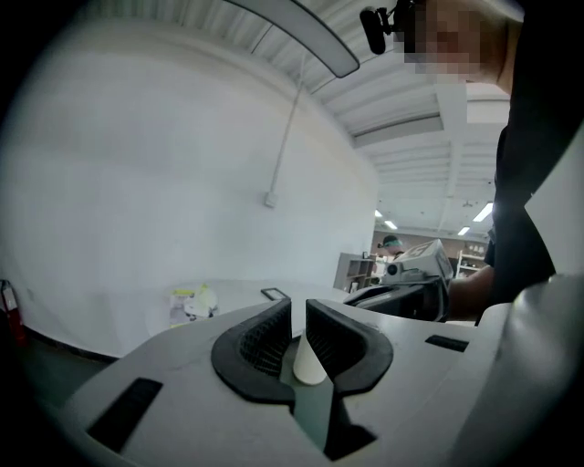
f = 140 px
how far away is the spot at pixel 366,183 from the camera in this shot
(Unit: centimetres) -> It's roughly 187.5 centimetres from the lens.
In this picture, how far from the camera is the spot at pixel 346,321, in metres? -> I'd estimate 0.066 metres.
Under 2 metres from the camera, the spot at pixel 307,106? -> yes
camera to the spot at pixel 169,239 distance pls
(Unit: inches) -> The camera is 23.6 inches from the spot at pixel 169,239.
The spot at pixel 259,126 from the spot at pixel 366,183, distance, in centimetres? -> About 169.1 centimetres apart.
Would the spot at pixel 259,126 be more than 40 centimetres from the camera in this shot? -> yes
